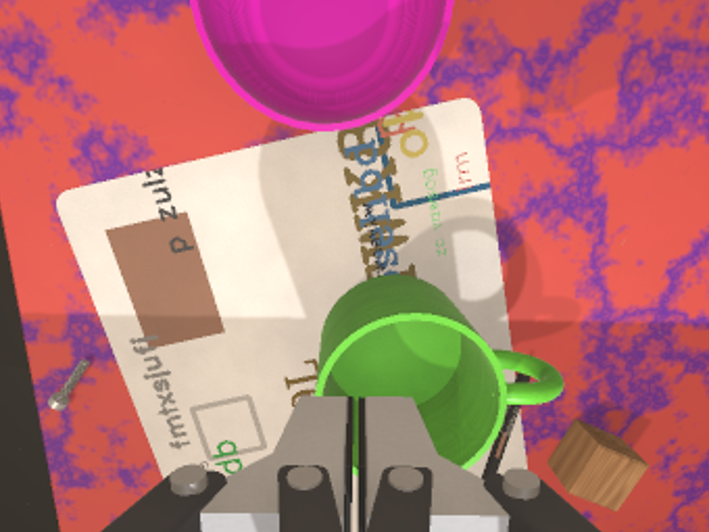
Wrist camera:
> Please report the up or down distance, in the wrist camera image, between the gripper's pointing line and the bowl seen at 324,19. (in metres) Answer in JSON. Use signs: + is down.
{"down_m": -0.106}
> How much higher or lower than the tool line is point 197,174, as seen by the wrist camera (metres)? Answer in JSON. Count down as positive.
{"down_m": -0.039}
> Where's the bolt relative to the claw, left or right? Answer in JSON.
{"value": "left"}
> Need to align with the cube seen at 597,466: what's my horizontal and vertical correction (metres)? Answer in JSON. Positive means right and down.
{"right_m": 0.131, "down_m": 0.112}
> Does the end effector need a leftward or rightward shift to align with the bowl seen at 324,19? Answer in JSON.
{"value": "left"}
> Which side of the fingers is the pencil seen at 505,434 on, and how far over (metres)? Answer in JSON. Positive means right.
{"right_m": 0.086}
> What distance is the mug from the robot's fingertips (metres)? Answer in JSON.
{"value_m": 0.193}
